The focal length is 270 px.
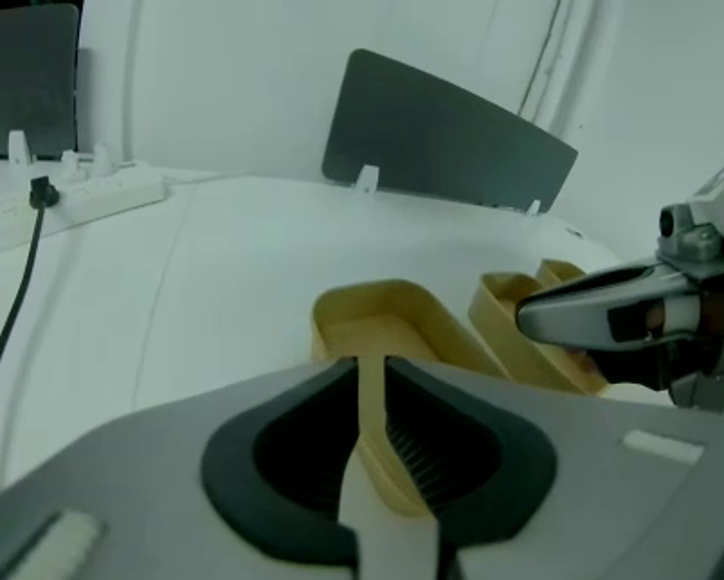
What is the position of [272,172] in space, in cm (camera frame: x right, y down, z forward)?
(-19.0, -24.1, 51.5)

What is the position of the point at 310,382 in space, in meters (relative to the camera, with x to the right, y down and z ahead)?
(-0.017, 0.031, 0.091)

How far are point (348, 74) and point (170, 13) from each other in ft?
1.092

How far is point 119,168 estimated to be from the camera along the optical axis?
0.874ft

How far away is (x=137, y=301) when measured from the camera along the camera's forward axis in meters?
0.195

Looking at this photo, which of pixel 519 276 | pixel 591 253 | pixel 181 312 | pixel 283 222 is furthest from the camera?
pixel 591 253

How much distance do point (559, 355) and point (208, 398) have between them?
0.331 meters

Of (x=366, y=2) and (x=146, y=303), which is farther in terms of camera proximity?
(x=366, y=2)

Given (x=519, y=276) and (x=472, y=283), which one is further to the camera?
(x=472, y=283)

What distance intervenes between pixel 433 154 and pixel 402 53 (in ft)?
0.768

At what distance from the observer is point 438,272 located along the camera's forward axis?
36.2 cm

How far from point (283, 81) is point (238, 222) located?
307 mm

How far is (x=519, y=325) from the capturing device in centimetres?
16.8

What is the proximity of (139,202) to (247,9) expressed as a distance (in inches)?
14.58

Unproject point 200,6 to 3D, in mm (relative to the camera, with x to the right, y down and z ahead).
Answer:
(-277, -444, 251)

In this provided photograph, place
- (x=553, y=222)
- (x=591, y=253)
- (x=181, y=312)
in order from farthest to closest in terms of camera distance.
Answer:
(x=553, y=222), (x=591, y=253), (x=181, y=312)

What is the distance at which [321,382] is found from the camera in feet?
0.298

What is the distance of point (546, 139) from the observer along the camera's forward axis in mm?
564

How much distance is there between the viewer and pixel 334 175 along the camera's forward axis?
0.462 meters

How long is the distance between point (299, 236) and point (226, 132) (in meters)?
0.302

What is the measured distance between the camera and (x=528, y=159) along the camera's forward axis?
593mm

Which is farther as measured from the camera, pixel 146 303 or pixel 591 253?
pixel 591 253

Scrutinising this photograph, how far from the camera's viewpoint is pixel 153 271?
222mm
